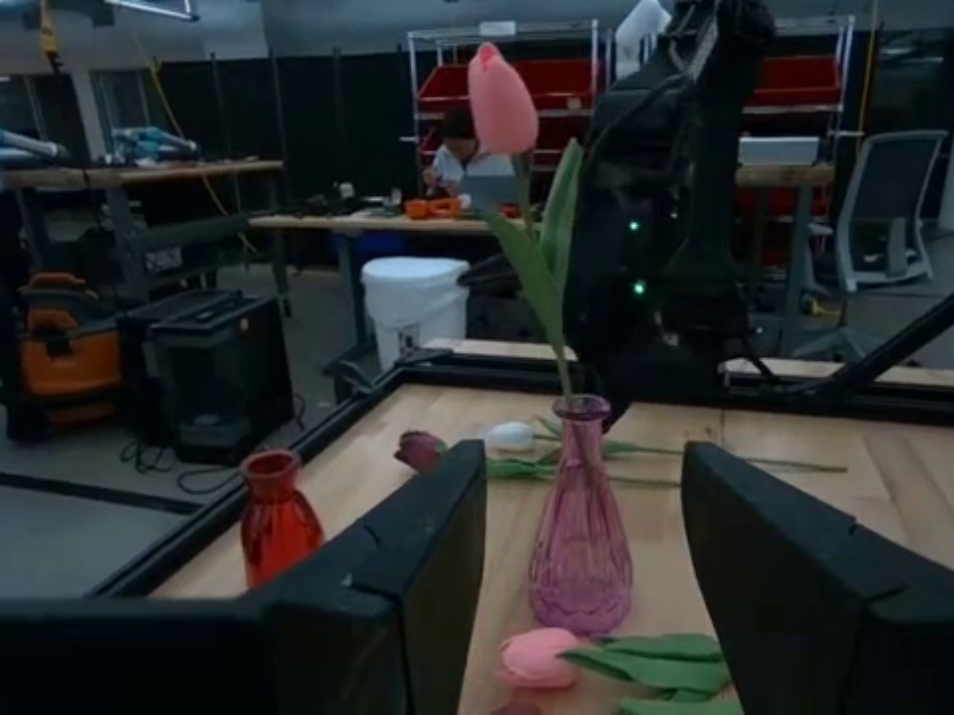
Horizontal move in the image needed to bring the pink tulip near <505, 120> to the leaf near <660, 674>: right.
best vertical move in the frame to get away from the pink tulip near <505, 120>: down
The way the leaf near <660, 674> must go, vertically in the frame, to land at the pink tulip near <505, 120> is up.
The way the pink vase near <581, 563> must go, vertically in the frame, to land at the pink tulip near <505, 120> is up.
